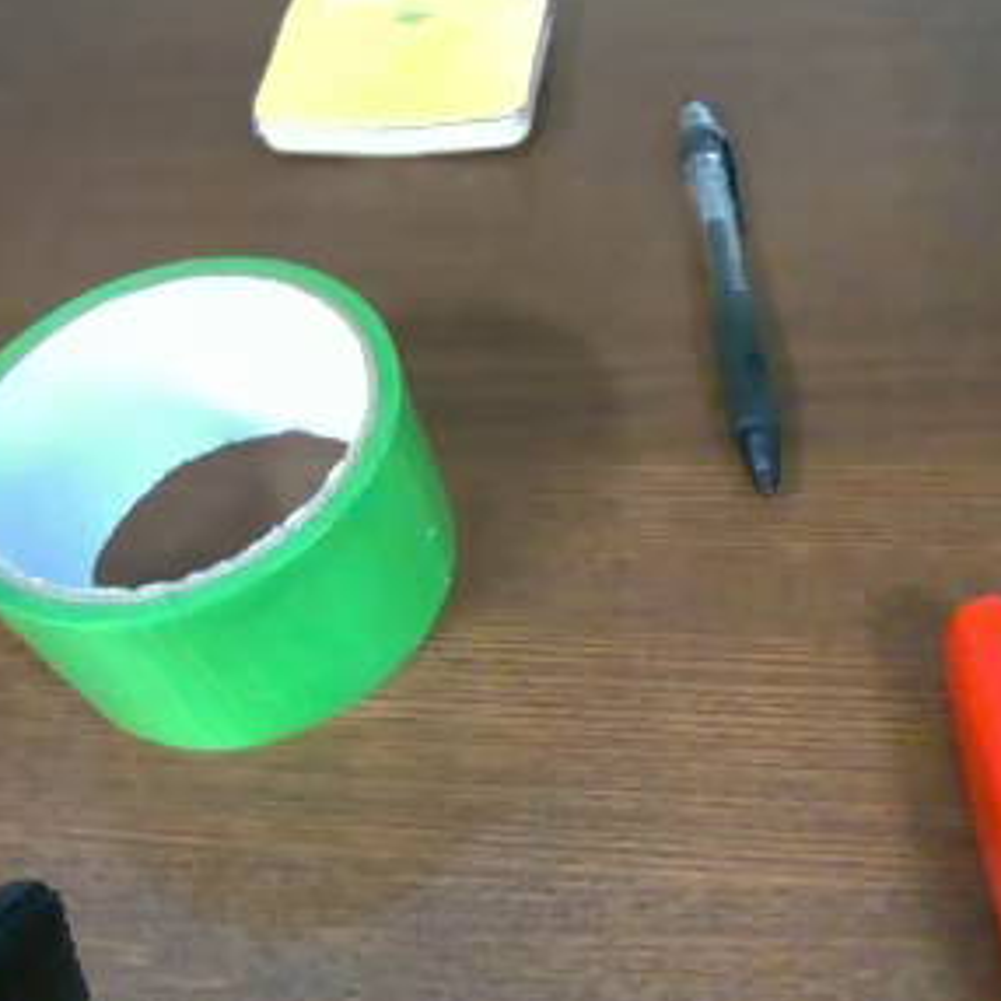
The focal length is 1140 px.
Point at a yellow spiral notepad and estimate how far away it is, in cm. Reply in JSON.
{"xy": [411, 43], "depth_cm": 34.9}
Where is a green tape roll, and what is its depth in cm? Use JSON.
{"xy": [215, 355], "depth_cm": 24.7}
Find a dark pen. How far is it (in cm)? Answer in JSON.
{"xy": [705, 152], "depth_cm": 31.3}
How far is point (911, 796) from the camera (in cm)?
21.1
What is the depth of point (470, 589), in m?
0.244
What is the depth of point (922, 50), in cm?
34.3
